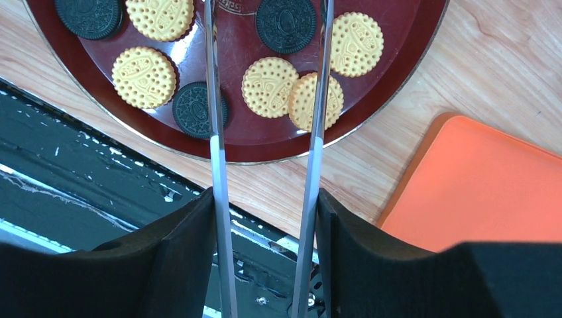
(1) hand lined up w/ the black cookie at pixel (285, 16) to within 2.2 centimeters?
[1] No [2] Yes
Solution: 1
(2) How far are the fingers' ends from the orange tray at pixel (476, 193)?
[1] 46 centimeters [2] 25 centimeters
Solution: 2
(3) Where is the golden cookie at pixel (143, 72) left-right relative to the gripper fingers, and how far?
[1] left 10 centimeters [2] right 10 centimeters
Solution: 1
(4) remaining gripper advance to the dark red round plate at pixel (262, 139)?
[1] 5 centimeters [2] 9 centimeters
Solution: 2
